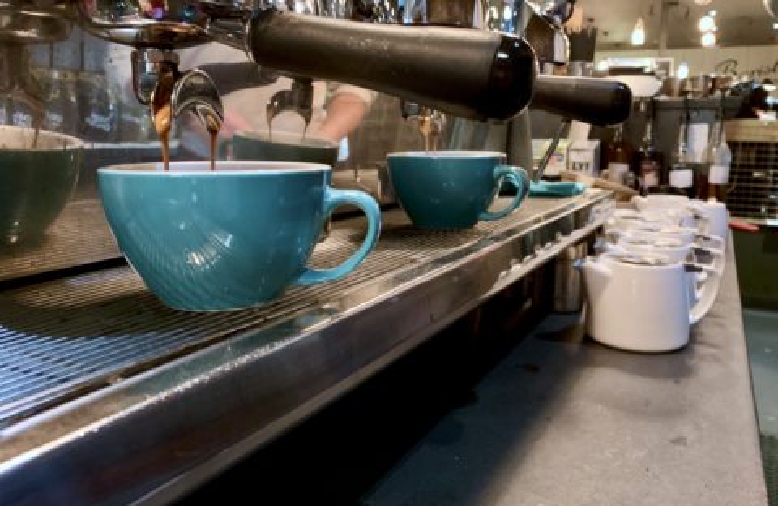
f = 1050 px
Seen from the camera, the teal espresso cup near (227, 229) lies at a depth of 45.8 cm.
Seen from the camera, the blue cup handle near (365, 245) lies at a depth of 50.4 cm.
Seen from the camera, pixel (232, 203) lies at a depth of 45.7 cm.
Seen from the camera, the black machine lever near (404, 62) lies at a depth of 46.7 cm.
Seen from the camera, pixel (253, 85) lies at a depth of 66.6 cm.
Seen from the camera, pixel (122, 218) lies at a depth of 46.2 cm.
